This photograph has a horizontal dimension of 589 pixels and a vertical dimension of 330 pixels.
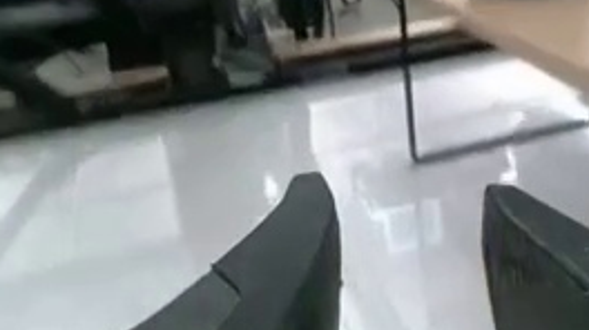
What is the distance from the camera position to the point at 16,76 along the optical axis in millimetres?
733

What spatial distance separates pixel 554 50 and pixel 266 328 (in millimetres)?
301

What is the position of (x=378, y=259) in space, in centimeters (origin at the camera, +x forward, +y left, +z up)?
(46.2, -5.4, -5.9)

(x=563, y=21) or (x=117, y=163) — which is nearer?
(x=563, y=21)

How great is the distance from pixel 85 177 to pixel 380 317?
32.7 centimetres

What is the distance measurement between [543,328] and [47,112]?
2.418ft

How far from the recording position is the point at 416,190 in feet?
1.760

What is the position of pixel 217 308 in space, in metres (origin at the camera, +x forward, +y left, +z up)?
(0.069, 0.007, -0.013)

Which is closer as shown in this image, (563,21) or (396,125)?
(563,21)

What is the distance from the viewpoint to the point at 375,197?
534 millimetres

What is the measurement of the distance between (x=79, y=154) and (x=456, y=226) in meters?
0.371

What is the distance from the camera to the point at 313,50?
0.843 meters

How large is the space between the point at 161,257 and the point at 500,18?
0.888ft

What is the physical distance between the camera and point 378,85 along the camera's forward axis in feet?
2.473

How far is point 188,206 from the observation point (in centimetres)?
56.2

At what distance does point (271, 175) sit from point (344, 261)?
14.7 cm

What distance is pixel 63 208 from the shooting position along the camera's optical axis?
0.585m

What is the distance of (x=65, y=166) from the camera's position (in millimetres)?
660

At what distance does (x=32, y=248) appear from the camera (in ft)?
1.745

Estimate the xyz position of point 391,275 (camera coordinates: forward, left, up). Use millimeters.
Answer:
(445, -60, -66)
